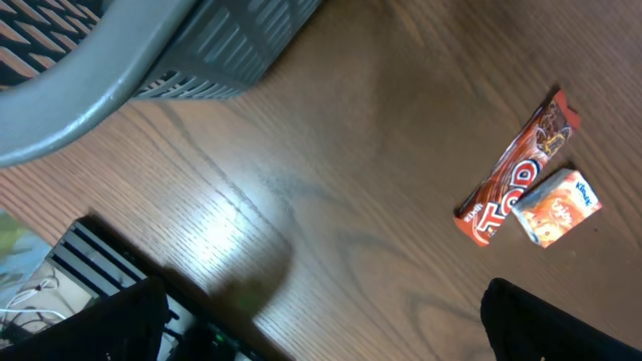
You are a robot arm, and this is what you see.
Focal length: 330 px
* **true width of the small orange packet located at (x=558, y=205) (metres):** 0.053
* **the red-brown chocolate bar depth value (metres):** 0.336
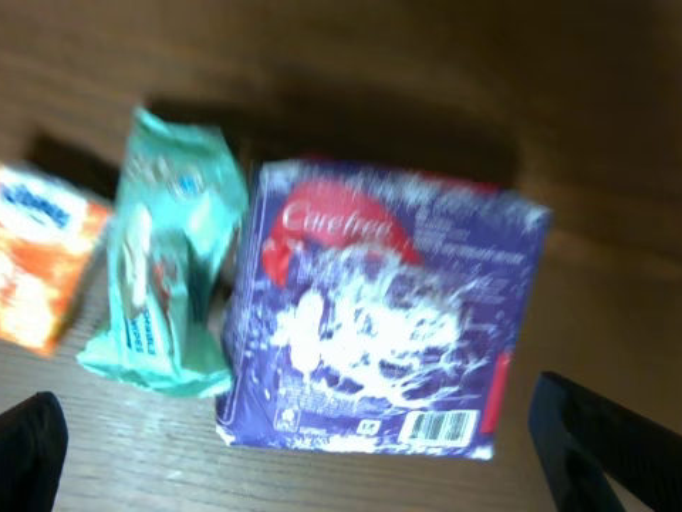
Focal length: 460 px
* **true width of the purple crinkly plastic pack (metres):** 0.117
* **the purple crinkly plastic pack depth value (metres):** 0.178
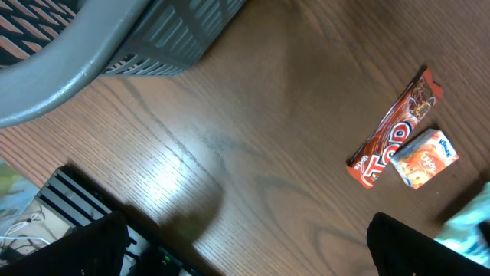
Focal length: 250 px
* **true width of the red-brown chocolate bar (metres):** 0.041
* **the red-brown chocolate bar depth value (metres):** 0.336
